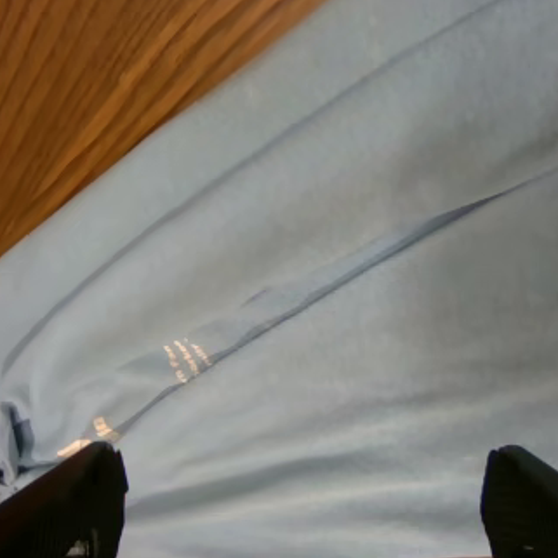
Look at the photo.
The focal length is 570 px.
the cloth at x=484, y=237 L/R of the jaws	right
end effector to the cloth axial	4 inches
